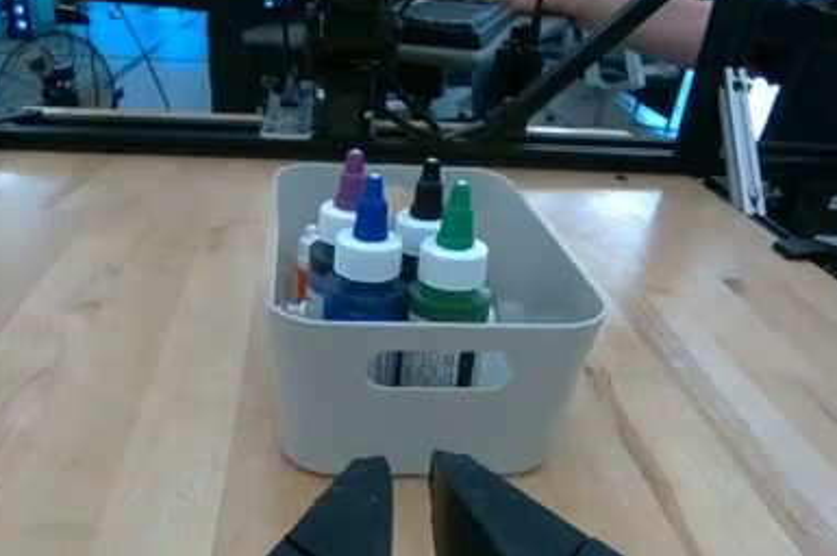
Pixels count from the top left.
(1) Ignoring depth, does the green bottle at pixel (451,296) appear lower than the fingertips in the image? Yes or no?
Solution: No.
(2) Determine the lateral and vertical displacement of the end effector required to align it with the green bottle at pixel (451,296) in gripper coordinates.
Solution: Right 3.4 centimetres, then down 2.0 centimetres.
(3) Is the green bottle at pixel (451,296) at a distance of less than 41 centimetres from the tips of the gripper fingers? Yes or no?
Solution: Yes.
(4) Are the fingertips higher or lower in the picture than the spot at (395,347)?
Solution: Lower.
